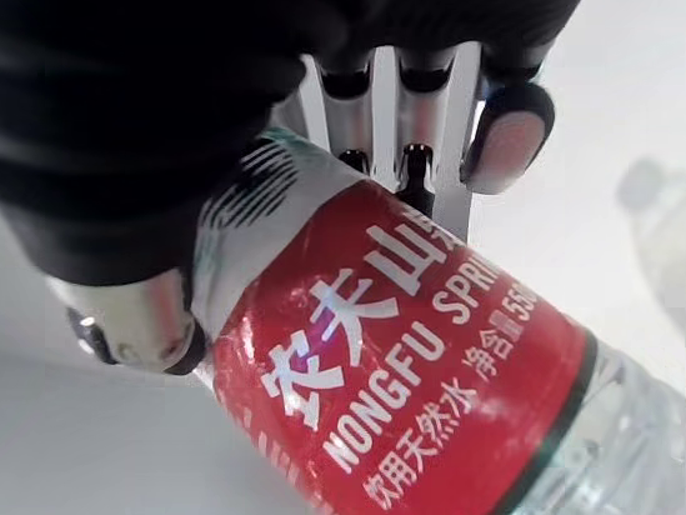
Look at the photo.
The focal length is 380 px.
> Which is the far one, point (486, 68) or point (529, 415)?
point (486, 68)
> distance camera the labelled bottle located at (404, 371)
2.7 inches
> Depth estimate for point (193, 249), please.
2.7 inches
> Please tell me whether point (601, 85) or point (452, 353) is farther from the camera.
point (601, 85)
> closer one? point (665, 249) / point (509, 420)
point (509, 420)
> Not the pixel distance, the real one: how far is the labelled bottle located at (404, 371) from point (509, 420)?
0.7 inches
